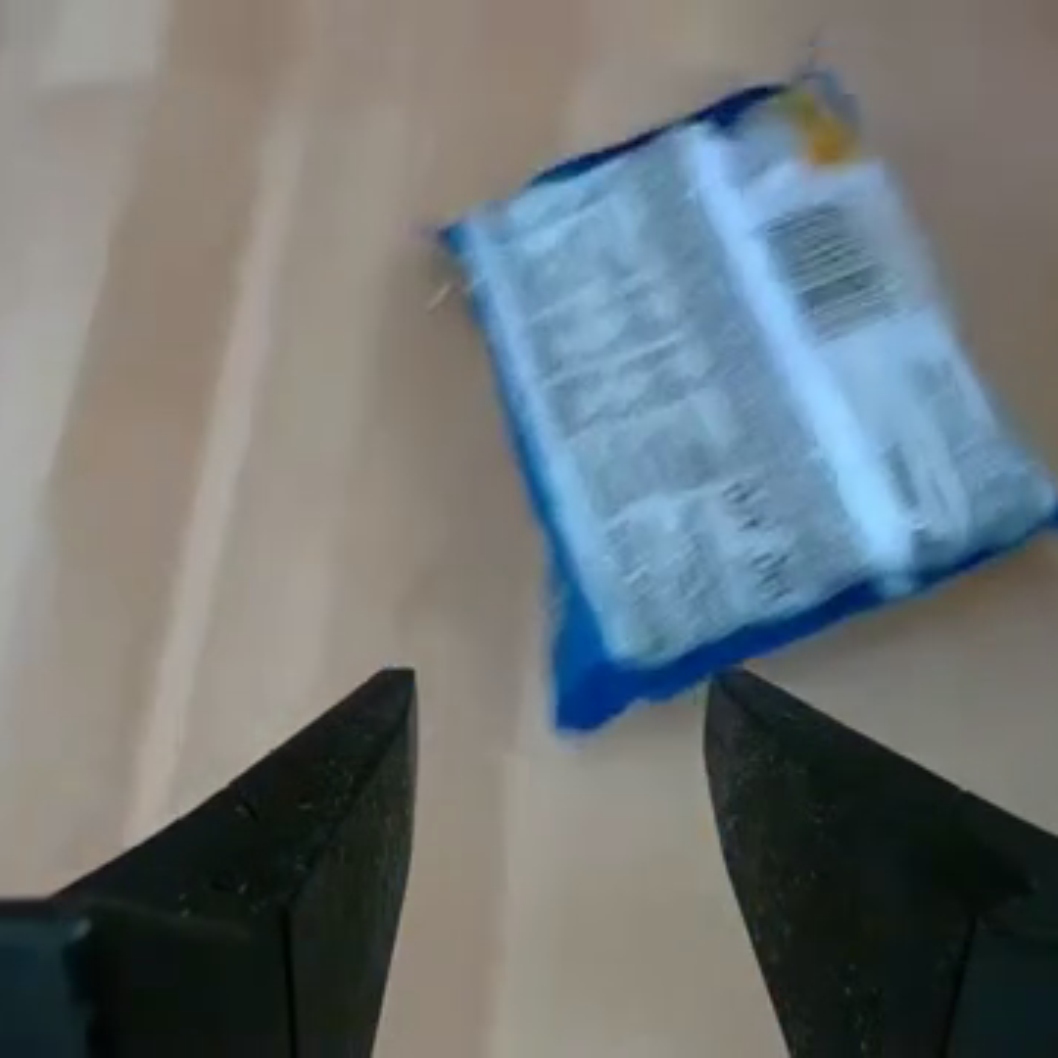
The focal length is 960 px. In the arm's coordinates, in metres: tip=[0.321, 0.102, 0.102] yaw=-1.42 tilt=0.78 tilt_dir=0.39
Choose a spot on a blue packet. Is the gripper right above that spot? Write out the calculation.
Blue packet: pixel (777, 465)
Going straight down, the gripper lands at: (634, 818)
Error right in the picture ≈ 0.036 m
Error up in the picture ≈ 0.061 m
Picture right, in the arm's axes = (cos(yaw), sin(yaw)) = (cos(-1.42), sin(-1.42)) = (0.150, -0.989)
Picture up, in the arm's axes = (-sin(yaw), cos(yaw)) = (0.989, 0.150)
Move = error right × picture right + error up × picture up = 0.036 × (0.150, -0.989) + 0.061 × (0.989, 0.150) = (0.066, -0.026) m
Goal = tip + move = (0.321, 0.102) + (0.066, -0.026) = (0.387, 0.076) m
Distance to move = √(0.066² + (-0.026)²) = 0.071 m
Lined up (within 0.02 m)? 0.071 ≥ 0.02, so no
